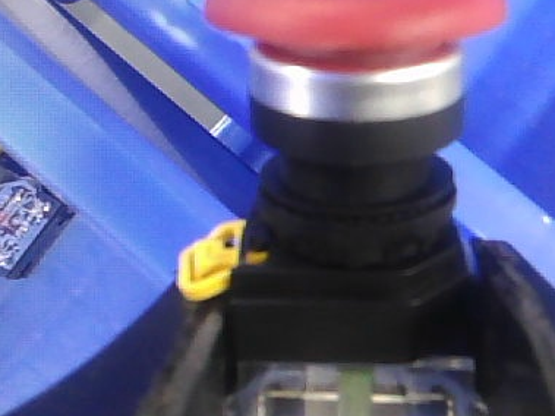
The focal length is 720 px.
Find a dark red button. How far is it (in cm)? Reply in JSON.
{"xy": [322, 9], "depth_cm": 8.6}
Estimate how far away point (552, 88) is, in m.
0.36
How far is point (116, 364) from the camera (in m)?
0.08
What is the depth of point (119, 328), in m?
0.29
